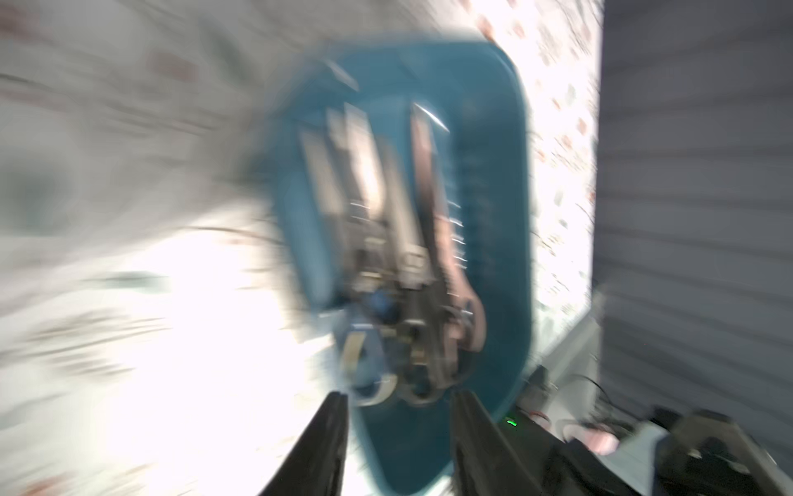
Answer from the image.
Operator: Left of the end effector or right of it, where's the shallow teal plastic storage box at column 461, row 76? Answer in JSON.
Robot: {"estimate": "right"}
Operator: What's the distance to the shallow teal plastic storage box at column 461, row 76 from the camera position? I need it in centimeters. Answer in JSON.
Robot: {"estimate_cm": 17.5}
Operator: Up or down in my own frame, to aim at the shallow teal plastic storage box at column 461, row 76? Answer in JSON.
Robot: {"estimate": "up"}
